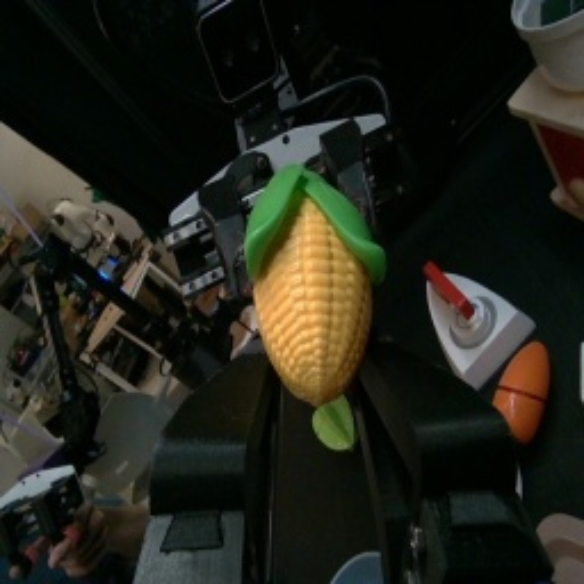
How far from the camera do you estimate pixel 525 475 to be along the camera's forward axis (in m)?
0.322

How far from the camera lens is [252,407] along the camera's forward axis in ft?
0.279

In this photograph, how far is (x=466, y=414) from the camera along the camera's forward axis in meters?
0.076

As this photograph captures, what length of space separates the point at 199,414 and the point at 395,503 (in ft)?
0.196

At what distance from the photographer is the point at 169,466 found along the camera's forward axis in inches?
2.78

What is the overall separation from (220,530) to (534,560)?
57 mm

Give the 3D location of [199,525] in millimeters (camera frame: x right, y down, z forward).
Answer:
(-18, 34, 69)

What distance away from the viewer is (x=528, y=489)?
31.6 cm

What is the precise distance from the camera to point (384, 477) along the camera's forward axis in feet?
0.349

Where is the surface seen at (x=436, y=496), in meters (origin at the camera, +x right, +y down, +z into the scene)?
(0.029, 0.030, 0.070)

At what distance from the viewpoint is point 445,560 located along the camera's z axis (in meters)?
0.063

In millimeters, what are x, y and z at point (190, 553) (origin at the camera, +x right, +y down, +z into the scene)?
(-19, 36, 66)

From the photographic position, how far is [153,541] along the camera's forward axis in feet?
0.223

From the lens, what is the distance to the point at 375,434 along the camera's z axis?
114 mm
